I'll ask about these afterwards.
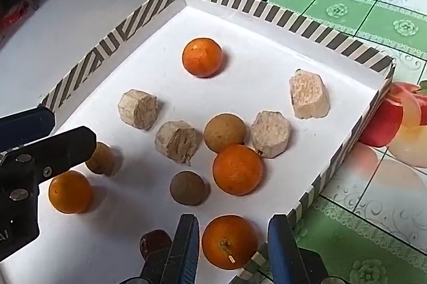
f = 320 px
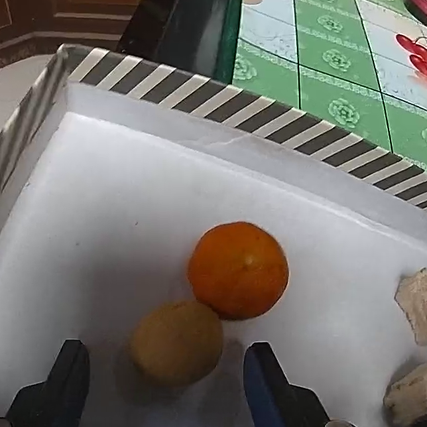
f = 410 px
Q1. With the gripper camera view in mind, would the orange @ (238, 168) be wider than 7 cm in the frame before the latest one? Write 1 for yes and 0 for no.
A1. 0

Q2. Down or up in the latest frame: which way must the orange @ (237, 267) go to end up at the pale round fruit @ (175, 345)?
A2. down

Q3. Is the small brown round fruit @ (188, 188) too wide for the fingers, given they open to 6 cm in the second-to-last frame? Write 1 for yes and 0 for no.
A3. 0

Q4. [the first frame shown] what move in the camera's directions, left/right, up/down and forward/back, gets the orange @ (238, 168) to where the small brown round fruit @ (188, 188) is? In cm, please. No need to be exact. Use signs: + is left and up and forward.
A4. +3, -1, +1

